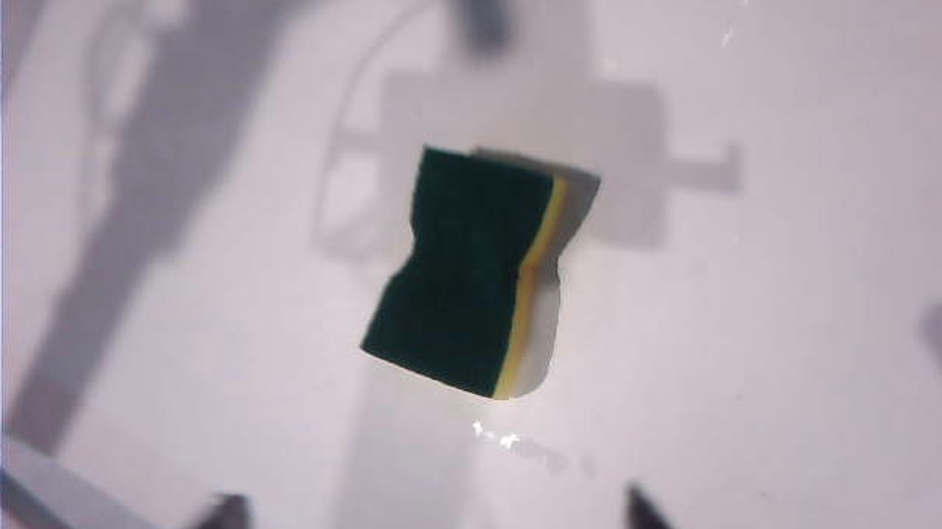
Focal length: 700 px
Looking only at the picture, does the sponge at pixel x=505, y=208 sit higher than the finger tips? yes
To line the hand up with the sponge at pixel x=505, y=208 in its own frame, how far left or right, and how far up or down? 0.005m to the right, then 0.076m down
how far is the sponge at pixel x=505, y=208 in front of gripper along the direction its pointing 0.203m
